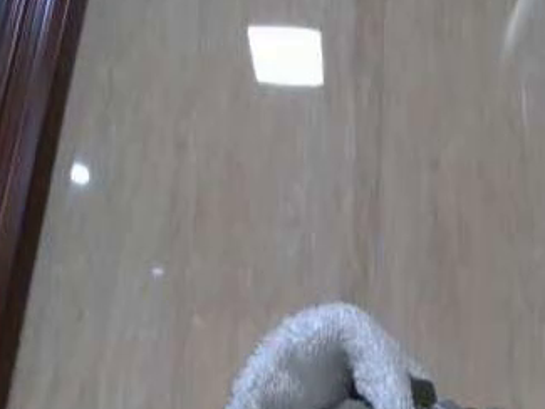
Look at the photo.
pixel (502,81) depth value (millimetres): 450
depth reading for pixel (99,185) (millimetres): 457
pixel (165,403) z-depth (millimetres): 400
